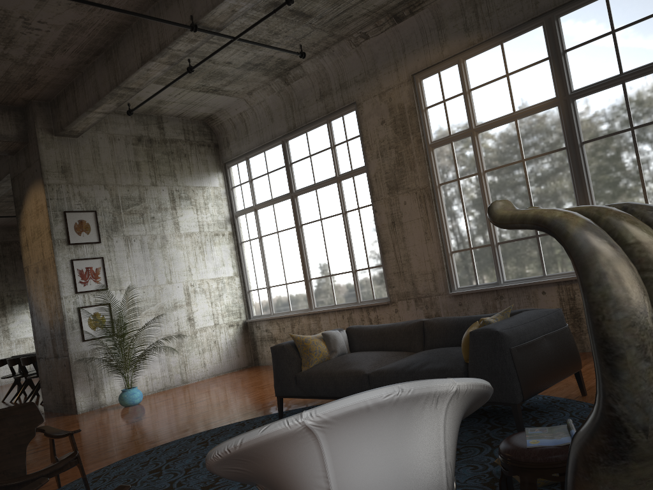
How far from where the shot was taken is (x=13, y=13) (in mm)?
6847

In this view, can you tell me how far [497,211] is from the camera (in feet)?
4.53

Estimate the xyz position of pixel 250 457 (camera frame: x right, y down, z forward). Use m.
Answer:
(-0.24, 0.61, 1.77)

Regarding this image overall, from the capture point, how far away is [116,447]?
6261 mm

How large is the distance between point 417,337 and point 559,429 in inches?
128

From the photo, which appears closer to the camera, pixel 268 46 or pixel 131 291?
pixel 268 46

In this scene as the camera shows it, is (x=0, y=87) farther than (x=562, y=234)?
Yes

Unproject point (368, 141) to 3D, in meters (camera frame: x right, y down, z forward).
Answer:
(0.70, -2.01, 9.32)

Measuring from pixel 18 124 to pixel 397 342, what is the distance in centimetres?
766

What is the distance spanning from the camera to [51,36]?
24.7 ft

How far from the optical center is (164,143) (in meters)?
11.2

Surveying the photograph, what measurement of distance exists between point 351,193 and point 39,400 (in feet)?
27.0

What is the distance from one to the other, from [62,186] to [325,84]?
4.83 meters

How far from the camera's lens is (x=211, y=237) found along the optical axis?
38.1 feet

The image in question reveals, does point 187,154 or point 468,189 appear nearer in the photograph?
point 468,189

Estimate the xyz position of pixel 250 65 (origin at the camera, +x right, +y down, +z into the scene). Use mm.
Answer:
(-1274, -3333, 9526)

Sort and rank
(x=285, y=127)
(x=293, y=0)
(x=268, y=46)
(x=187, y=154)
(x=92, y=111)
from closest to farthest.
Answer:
(x=293, y=0), (x=268, y=46), (x=92, y=111), (x=285, y=127), (x=187, y=154)

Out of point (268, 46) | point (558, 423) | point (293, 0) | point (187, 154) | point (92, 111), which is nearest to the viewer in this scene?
point (558, 423)

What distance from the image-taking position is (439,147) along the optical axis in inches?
334

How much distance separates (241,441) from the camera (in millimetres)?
1713

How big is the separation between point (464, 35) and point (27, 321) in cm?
1735

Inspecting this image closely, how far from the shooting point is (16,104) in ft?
31.3

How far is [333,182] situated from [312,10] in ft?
9.70
